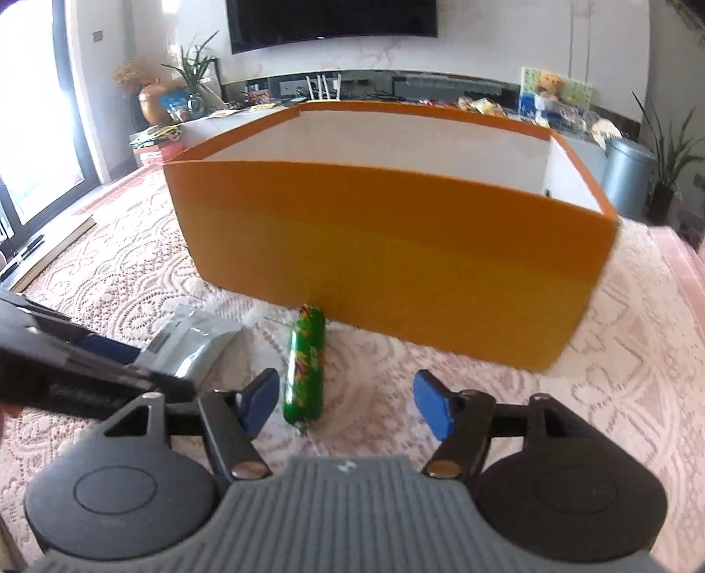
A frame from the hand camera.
> I'd like the distance from the camera to the surface at [598, 280]. Report lengths in cm. Just the number.
13.1
> Could you work out the distance between the surface at [253, 276] and the surface at [261, 98] (cm)? Just the number.
201.2
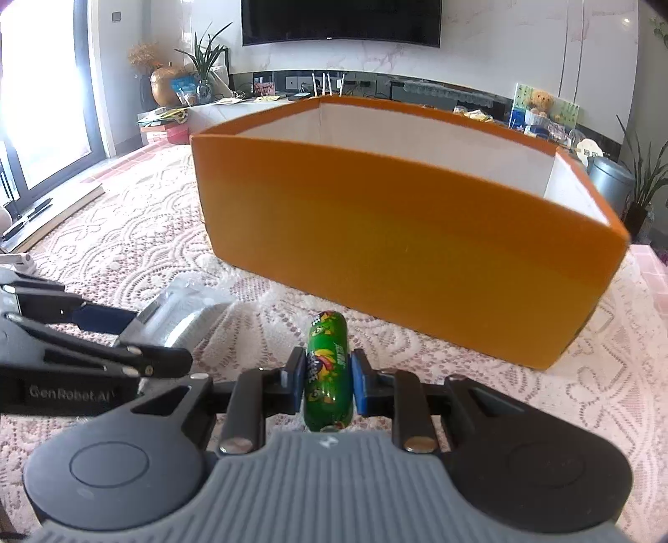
> I'd like the distance from the camera to the surface at [183, 239]. Report lengths in cm. Just the number.
29.4
> Could you work out the distance between the surface at [405, 162] and the surface at [249, 189] (cm)? Just the number.
10.6
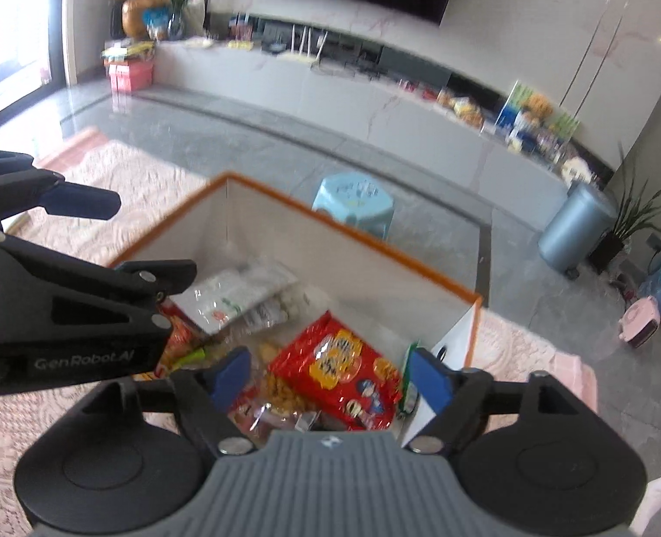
> I'd like the distance from the camera to the surface at [290, 302]. Report lengths in cm. Just the number.
35.5
> Could you work out the distance between the surface at [154, 350] and the surface at [518, 103] (cm)? Just the number.
170.3
